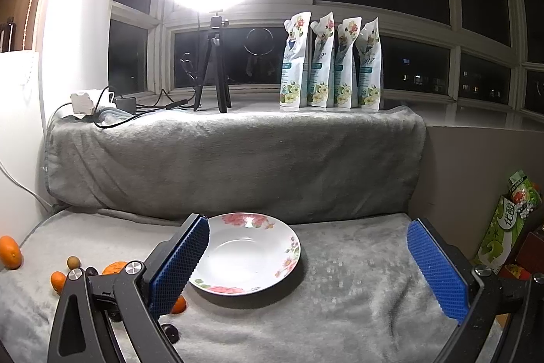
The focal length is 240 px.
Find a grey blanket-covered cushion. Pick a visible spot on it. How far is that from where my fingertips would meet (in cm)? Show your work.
Where the fingertips would meet: pixel (308, 215), depth ~ 12.9 cm
Grey blanket-covered cushion: pixel (293, 166), depth ~ 39.3 cm
Ahead = object depth - fingertip depth = 39.3 - 12.9 = 26.4 cm
Right of the fingertips ~ -2.3 cm
Down from the fingertips ~ -0.9 cm
Distance = sqrt(ahead**2 + right**2 + down**2) = sqrt(26.4**2 + (-2.3)**2 + (-0.9)**2) = 26.5 cm
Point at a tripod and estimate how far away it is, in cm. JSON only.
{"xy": [217, 23], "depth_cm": 43.2}
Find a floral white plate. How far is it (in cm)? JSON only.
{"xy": [254, 250], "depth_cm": 34.2}
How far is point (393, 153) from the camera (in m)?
0.410
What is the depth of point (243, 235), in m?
0.367
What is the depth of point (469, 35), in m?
1.100
